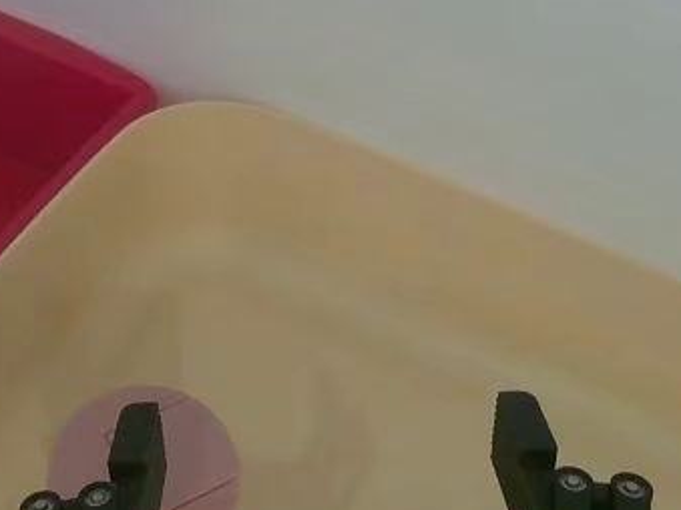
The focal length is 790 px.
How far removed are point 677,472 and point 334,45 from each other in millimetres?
227

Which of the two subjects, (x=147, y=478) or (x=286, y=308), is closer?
(x=147, y=478)

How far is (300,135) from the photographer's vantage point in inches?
12.11

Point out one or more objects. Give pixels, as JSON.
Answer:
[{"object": "pink-topped cylinder", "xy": [199, 454]}]

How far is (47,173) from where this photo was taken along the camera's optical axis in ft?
1.137

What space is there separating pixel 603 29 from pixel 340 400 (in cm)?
16.9

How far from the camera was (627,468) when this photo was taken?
334 millimetres

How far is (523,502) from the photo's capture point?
0.509ft

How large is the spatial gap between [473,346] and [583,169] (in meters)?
0.095

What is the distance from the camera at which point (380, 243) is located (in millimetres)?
331

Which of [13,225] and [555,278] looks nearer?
[13,225]

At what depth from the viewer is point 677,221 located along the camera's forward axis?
11.66 inches

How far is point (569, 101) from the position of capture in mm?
278

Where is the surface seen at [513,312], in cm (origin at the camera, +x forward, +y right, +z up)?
(33.6, 7.2, -2.4)

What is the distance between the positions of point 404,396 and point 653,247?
113mm

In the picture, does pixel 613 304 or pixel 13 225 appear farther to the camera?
pixel 613 304

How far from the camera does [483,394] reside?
341 mm

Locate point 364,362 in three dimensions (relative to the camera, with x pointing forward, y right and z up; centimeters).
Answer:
(33.5, 1.0, -4.5)
